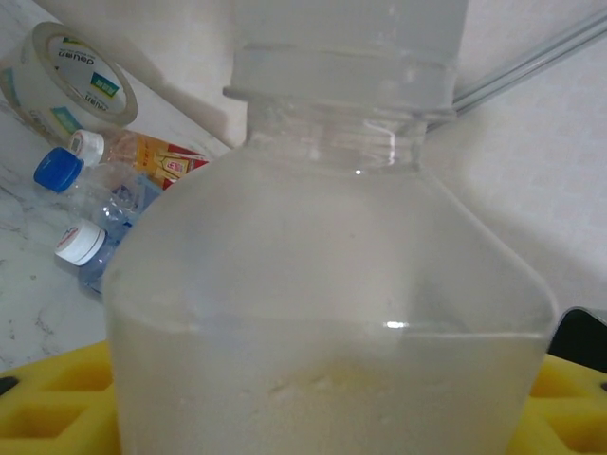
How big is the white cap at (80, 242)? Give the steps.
Actual span ~ 3.0 cm
Opposite edges: (69, 261), (92, 224)
Apparent span = sqrt((92 - 69)**2 + (261 - 224)**2) = 44 px
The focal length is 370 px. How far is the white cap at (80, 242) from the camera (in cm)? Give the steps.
Depth = focal length * actual span / apparent span = 370 * 3.0 / 44 = 25.2 cm
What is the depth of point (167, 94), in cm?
54.3
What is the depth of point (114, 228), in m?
0.288
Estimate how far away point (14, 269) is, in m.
0.250
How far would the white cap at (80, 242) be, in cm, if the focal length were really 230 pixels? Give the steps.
Depth = focal length * actual span / apparent span = 230 * 3.0 / 44 = 15.7 cm
